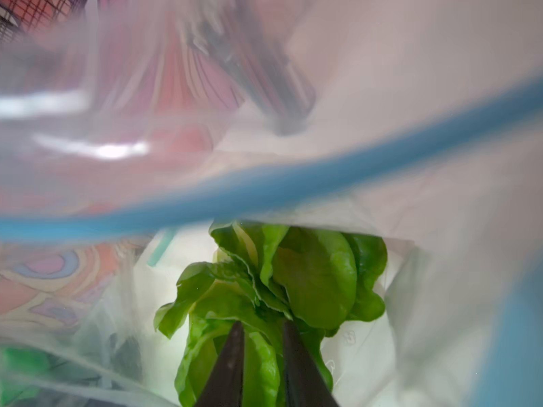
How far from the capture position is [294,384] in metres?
0.07

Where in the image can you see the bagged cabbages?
(317, 282)

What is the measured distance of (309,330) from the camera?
0.14m

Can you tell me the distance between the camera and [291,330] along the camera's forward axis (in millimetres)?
92

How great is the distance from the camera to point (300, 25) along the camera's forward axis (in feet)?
1.45

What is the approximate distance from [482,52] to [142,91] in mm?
507

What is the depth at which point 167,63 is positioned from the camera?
43.2 cm

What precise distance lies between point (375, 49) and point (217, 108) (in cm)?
28.0

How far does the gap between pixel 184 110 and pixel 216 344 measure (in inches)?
17.43

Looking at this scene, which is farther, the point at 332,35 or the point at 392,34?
the point at 332,35

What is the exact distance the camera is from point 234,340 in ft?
0.26

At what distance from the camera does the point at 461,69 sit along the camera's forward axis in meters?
0.23

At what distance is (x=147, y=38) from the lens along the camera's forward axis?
0.41 metres

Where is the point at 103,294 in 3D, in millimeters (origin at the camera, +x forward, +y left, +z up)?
(536, 409, -207)

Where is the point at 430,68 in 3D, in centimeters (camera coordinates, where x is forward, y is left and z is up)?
(25.4, -17.1, 13.7)

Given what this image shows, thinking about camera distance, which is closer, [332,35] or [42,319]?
[332,35]

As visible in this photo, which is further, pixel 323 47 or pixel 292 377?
pixel 323 47

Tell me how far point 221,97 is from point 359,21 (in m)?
0.26
